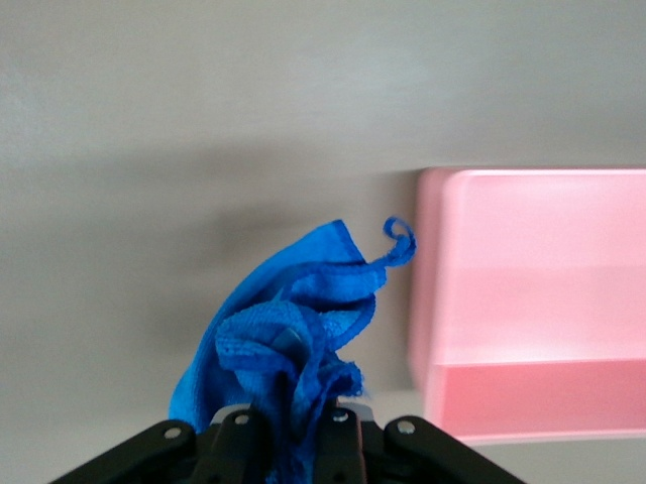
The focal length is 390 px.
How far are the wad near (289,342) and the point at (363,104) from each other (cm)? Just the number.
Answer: 25.3
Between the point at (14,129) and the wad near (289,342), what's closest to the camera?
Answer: wad near (289,342)
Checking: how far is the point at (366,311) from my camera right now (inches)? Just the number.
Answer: 7.4
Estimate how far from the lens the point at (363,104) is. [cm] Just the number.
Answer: 34.2
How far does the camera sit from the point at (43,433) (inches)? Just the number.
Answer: 17.1
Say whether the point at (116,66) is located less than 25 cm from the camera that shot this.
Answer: No
